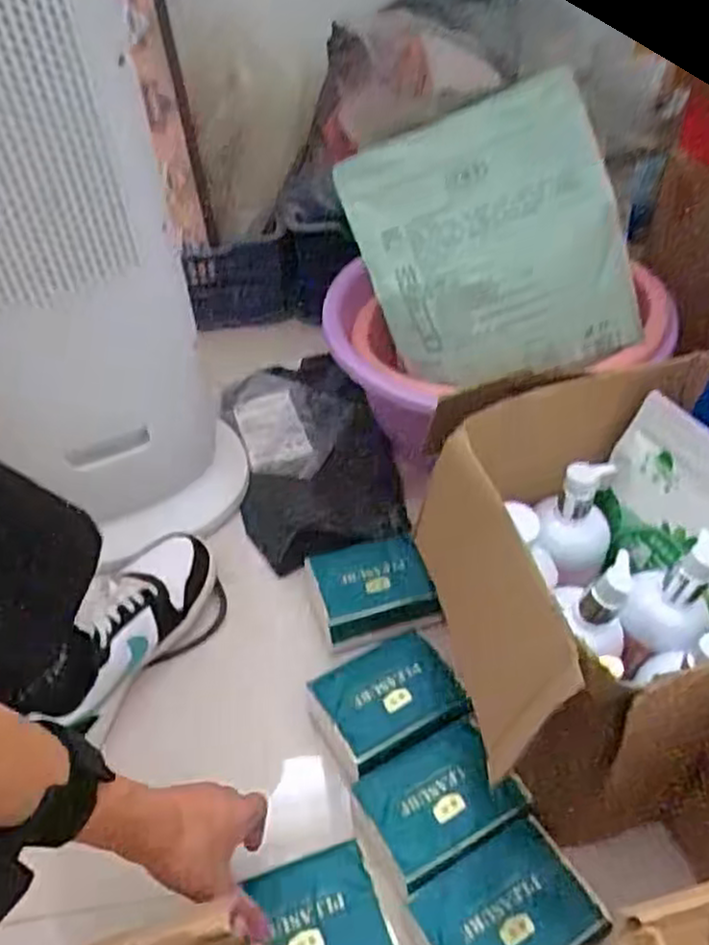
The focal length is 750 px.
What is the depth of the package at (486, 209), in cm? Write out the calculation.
Opposite edges: (474, 102), (574, 370)
Actual size ≈ 26.5 cm
Apparent size = √((574 - 474)² + (370 - 102)²) = 286 px
Depth = focal length × actual size / apparent size = 750 × 26.5 / 286 = 69.5 cm
